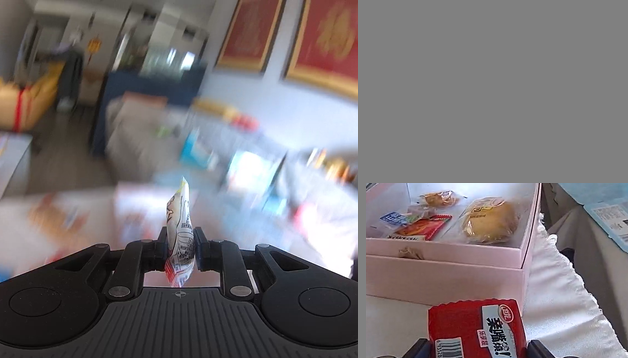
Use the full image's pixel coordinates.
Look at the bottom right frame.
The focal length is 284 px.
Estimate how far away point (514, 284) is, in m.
0.211
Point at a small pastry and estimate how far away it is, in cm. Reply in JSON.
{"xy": [438, 199], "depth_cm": 37.9}
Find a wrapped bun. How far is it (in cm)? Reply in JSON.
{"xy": [491, 222], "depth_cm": 30.2}
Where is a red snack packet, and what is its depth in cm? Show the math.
Position in the image: (474, 334)
Endpoints: (430, 354), (526, 341)
Apparent size = √((526 - 430)² + (354 - 341)²) = 97 px
Actual size ≈ 4.3 cm
Depth = focal length × actual size / apparent size = 284 × 4.3 / 97 = 12.6 cm
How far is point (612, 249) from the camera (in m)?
0.455
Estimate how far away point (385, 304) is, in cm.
25.6
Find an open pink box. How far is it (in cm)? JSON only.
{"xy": [429, 258], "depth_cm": 21.9}
